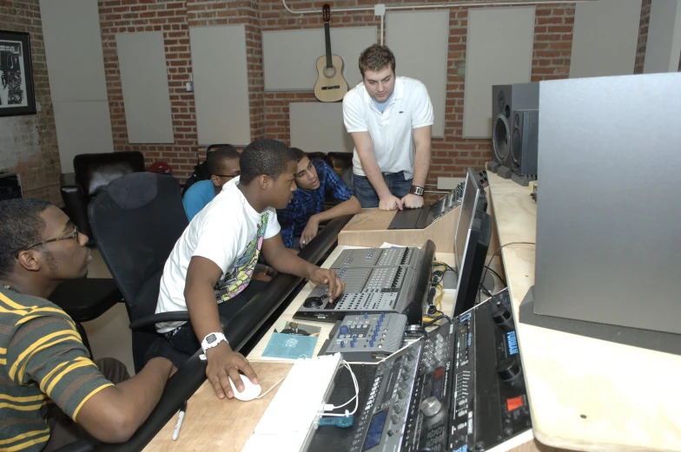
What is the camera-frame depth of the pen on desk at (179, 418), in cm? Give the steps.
Edge pixels: (184, 401), (174, 440)
Physical size parallel to the image plane: about 8.2 cm
Apparent size = sqrt((184 - 174)^2 + (440 - 401)^2) = 40 px
Focal length: about 480 px
Depth = focal length * physical size / apparent size = 480 * 8.2 / 40 = 98.4 cm
